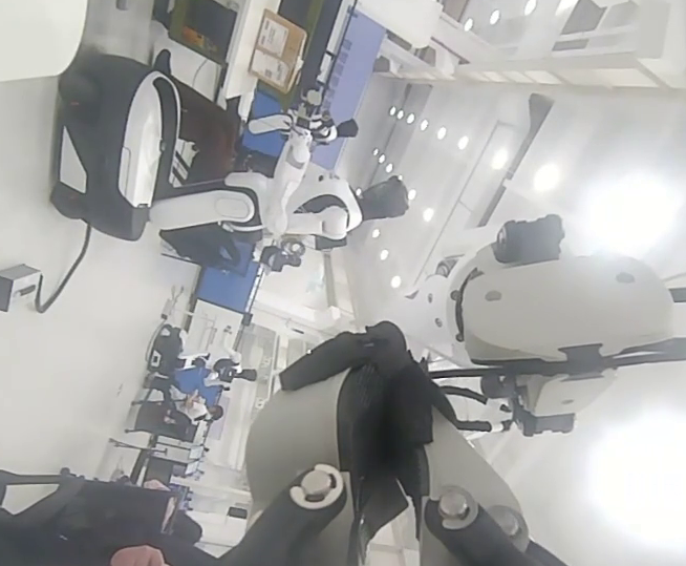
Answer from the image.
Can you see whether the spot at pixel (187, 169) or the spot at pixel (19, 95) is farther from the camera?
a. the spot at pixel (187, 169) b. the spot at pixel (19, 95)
a
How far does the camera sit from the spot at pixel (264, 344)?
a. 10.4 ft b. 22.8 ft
b
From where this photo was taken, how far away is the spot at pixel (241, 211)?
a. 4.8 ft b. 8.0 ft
b
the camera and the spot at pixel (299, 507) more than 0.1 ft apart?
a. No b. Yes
b
